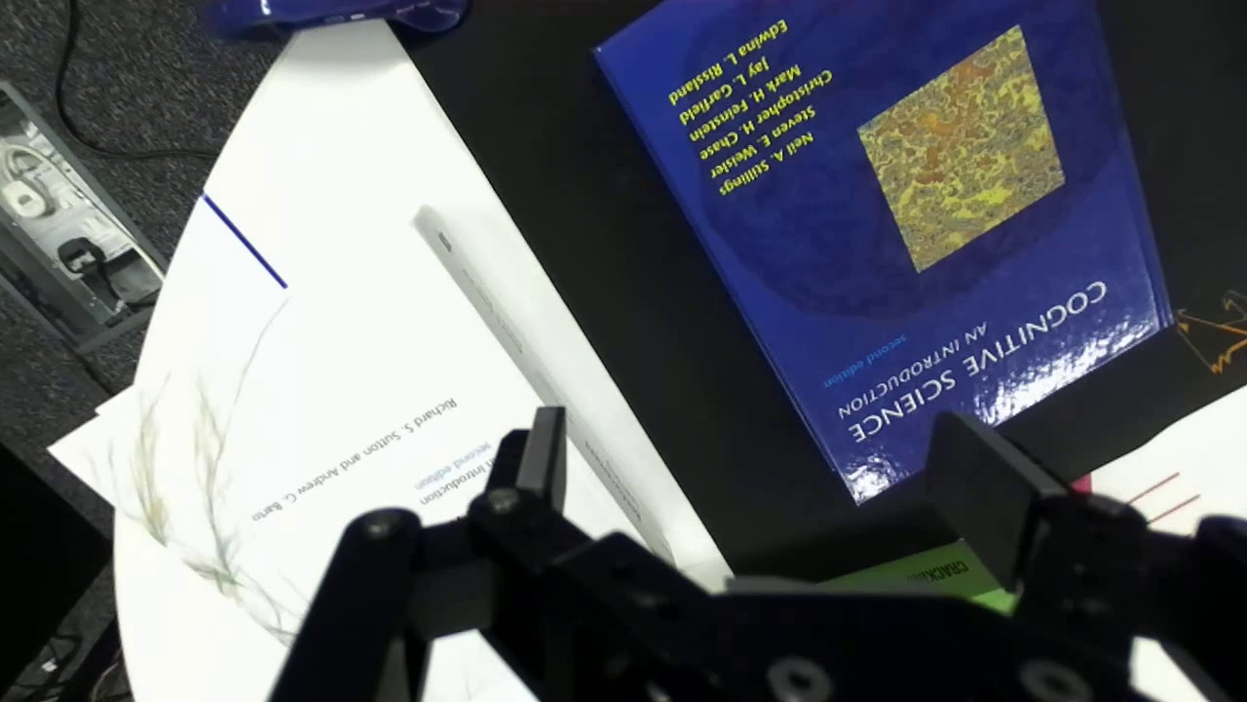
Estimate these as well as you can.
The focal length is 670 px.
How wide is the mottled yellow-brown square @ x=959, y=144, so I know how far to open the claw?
7.3 cm.
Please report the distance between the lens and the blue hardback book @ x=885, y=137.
27.5 cm.
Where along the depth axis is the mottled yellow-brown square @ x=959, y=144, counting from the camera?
28.1 cm.
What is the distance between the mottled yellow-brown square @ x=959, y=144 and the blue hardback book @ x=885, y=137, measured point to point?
3.4 cm.
